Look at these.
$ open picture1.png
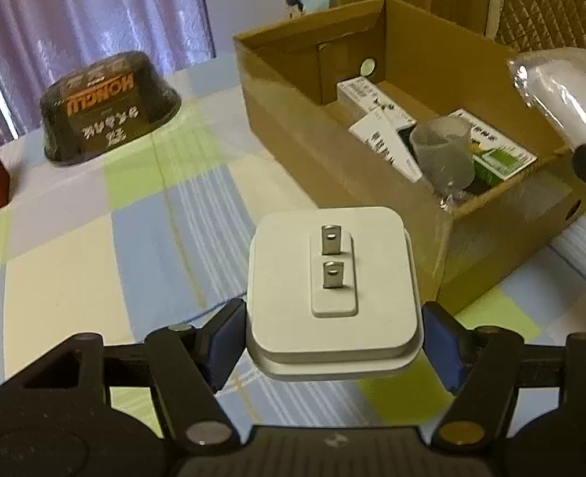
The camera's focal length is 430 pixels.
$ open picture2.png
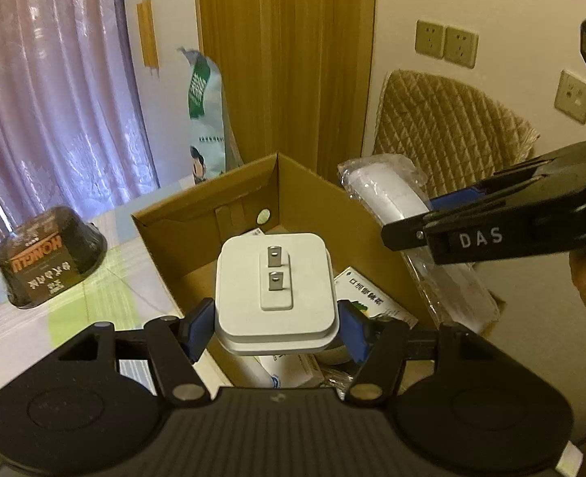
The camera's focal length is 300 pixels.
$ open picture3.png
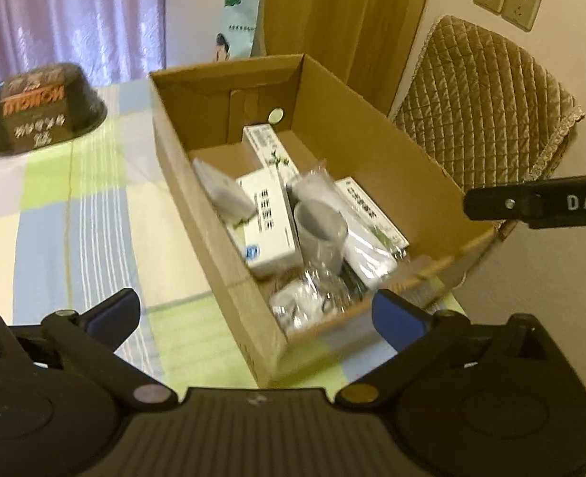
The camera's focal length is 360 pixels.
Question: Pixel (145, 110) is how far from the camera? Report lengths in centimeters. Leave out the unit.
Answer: 50

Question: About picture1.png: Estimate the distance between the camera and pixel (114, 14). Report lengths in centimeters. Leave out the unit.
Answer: 124

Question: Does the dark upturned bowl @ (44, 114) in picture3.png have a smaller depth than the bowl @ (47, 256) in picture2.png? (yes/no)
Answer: no

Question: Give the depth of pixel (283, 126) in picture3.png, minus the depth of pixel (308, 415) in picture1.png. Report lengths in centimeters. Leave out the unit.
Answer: 22

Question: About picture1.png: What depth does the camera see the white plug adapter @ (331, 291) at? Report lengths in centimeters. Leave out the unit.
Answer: 14

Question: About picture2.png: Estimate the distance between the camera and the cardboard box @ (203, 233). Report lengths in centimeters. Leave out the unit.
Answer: 38

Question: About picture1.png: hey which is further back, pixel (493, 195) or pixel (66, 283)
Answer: pixel (66, 283)

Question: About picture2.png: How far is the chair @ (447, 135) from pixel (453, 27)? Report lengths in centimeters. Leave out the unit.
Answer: 27

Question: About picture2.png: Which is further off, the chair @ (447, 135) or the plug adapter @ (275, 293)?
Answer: chair

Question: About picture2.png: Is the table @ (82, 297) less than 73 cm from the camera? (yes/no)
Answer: yes

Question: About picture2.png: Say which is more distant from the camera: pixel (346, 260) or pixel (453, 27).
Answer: pixel (453, 27)

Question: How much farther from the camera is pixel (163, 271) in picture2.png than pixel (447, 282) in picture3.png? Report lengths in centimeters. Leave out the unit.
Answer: 8

